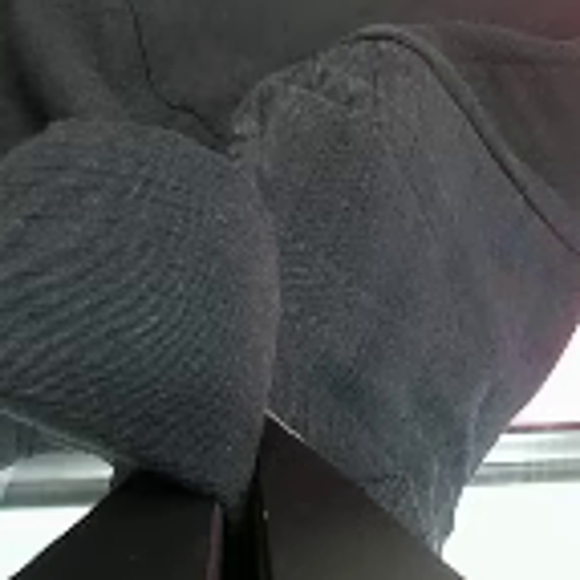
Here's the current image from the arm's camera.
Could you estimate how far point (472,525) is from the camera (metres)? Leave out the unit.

0.411

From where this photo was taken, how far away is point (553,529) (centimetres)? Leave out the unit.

41.5

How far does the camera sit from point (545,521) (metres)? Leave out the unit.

0.414

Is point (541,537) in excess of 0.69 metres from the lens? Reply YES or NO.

NO.

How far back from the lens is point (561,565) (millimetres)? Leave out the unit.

418

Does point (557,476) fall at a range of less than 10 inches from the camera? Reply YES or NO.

NO.

